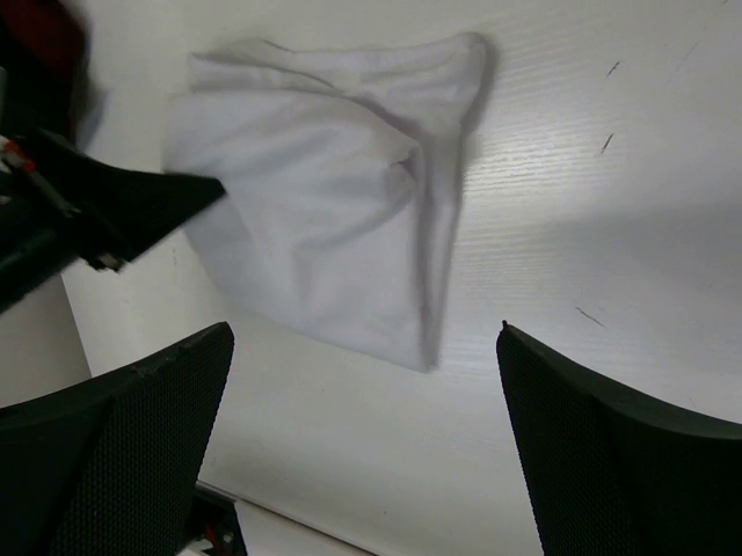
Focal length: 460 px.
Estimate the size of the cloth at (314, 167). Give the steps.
Real size ≈ 21.7 cm
Opposite edges: (288, 326), (334, 51)
Size in the image = √((334 − 288)² + (326 − 51)²) = 279 px
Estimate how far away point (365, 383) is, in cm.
37.7
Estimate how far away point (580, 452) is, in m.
0.087
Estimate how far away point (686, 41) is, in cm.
20.7
